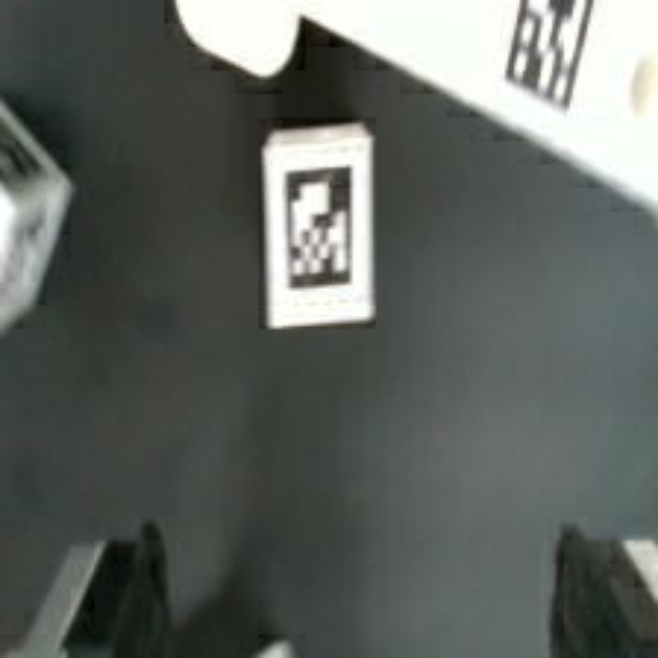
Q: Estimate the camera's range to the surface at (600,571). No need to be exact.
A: about 72 mm
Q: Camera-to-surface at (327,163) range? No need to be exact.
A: about 132 mm
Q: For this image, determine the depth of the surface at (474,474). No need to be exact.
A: about 185 mm
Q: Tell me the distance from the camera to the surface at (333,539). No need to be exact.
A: about 187 mm
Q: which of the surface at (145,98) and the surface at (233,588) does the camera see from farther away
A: the surface at (233,588)
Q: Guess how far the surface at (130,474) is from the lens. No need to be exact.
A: about 178 mm
